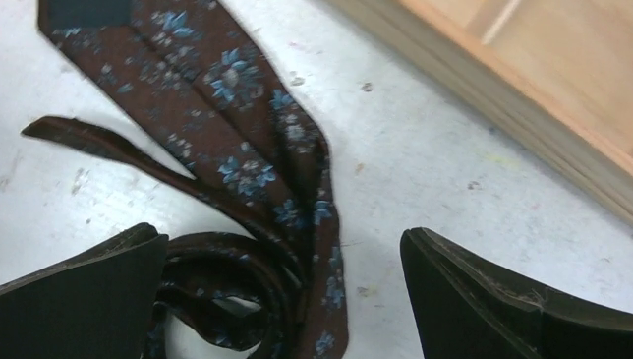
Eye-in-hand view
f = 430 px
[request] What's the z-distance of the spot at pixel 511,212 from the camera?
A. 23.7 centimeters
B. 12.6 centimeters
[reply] A
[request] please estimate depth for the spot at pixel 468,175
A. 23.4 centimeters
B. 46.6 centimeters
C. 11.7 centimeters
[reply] A
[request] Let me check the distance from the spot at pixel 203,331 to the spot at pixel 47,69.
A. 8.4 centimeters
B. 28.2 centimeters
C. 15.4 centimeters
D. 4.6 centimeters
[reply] C
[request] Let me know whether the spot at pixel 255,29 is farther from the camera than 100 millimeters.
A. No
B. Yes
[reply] B
